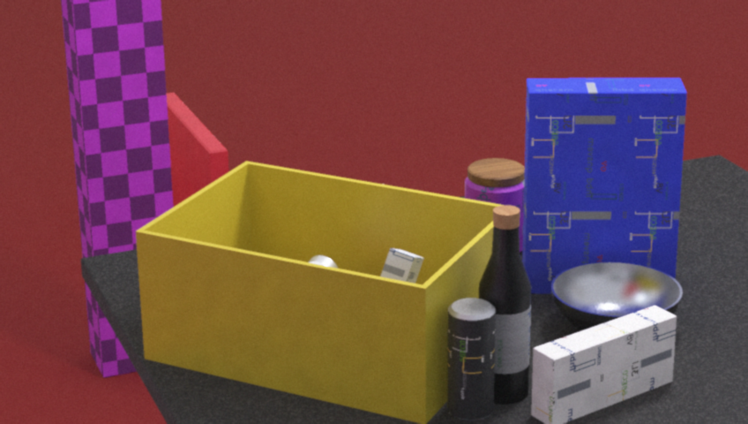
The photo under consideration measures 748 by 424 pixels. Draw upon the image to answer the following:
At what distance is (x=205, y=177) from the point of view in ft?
13.149

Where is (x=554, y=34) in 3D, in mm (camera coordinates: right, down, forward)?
(626, -617, 5861)

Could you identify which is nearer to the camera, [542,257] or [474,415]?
[474,415]

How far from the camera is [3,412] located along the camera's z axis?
3.419m

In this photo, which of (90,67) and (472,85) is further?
(472,85)

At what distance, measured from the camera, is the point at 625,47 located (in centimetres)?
570.6

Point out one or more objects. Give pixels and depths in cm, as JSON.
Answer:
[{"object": "box", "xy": [602, 365], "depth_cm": 192.2}]

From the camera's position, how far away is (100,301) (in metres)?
2.268

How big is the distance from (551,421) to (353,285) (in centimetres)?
27.1

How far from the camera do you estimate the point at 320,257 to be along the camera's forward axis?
2114 millimetres

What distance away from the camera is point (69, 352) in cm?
366.6

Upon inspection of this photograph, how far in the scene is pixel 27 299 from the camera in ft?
12.838

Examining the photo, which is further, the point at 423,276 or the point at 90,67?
the point at 90,67

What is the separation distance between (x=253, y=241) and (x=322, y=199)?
13.2 cm

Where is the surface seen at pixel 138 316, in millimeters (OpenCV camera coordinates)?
(-305, 135, 2184)

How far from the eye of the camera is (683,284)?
225.5 centimetres

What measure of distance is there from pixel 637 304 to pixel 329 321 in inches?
18.14

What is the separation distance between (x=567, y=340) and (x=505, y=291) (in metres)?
0.091
